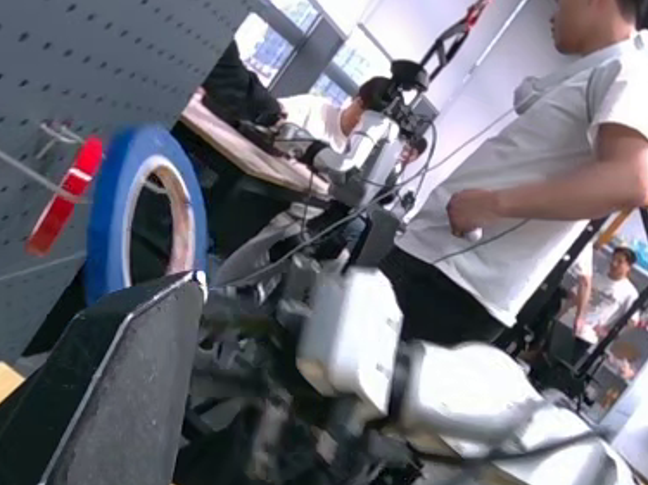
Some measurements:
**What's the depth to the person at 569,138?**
1156 mm

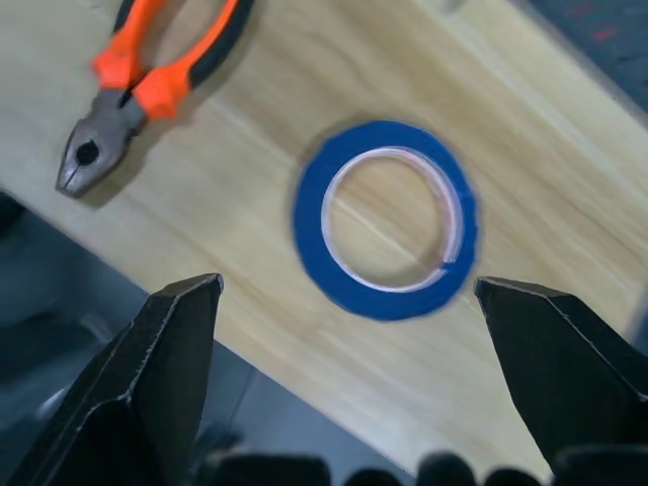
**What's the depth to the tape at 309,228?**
203 mm

